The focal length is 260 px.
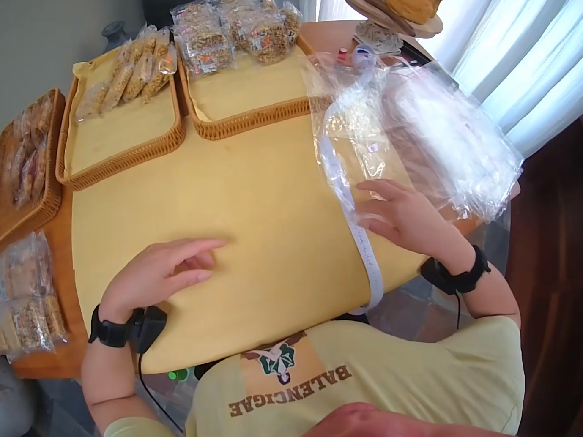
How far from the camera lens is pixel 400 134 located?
1.345 ft

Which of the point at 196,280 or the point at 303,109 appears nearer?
the point at 196,280

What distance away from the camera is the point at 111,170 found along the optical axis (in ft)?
1.122

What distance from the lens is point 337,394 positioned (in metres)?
0.199

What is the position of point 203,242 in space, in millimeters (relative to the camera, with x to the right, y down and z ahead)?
(-97, 27, 275)

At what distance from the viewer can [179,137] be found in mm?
364

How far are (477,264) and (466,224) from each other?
126mm

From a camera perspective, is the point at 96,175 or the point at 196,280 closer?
the point at 196,280

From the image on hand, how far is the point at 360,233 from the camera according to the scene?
1.172ft

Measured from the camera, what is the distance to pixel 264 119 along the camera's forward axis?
1.250 feet

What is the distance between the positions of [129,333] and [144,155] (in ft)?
0.863

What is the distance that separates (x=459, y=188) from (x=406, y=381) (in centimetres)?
34.0

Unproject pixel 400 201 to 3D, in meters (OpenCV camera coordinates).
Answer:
(0.134, -0.020, 0.298)

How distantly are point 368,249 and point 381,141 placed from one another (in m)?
0.186

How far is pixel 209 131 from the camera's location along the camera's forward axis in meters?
0.360

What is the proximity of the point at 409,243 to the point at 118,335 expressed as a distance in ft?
1.160

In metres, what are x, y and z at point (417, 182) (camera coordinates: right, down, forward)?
(0.206, -0.057, 0.387)

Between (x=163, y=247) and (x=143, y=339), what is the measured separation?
127mm

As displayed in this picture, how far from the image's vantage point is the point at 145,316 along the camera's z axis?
0.824ft

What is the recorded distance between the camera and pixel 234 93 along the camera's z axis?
0.406 meters
